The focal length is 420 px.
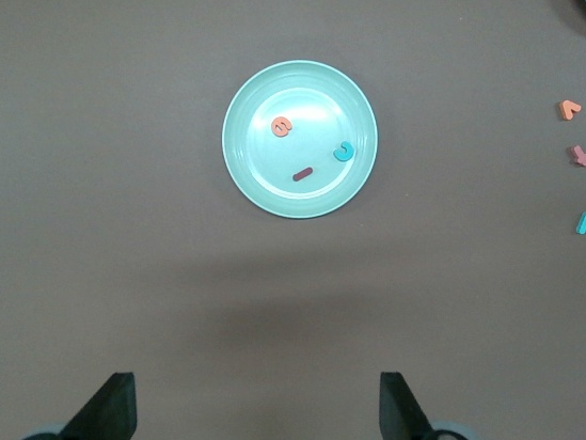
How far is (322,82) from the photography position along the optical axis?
0.53m

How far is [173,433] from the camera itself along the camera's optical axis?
60.0 centimetres

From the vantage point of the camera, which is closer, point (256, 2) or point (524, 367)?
point (256, 2)

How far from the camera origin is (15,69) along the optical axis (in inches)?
20.80

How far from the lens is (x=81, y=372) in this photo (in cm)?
58.5

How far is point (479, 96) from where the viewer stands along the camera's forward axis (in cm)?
55.1

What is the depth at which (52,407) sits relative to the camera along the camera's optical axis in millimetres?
590

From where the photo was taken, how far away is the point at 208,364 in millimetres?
588

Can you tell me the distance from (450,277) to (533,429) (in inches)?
10.74

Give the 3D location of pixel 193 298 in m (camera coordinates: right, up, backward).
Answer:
(-0.139, -0.110, -0.575)

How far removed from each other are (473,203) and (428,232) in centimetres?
7.2

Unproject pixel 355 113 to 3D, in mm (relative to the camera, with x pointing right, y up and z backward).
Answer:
(81, 137, -536)

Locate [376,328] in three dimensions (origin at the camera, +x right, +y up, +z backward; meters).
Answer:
(0.118, -0.154, -0.589)

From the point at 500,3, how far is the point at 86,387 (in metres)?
0.77

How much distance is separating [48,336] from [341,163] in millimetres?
478

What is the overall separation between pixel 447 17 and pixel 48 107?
21.00 inches

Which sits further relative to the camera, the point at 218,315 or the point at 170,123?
the point at 218,315

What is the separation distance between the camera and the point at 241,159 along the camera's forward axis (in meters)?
0.54

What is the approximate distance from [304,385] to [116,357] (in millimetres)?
273

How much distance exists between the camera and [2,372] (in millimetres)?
581
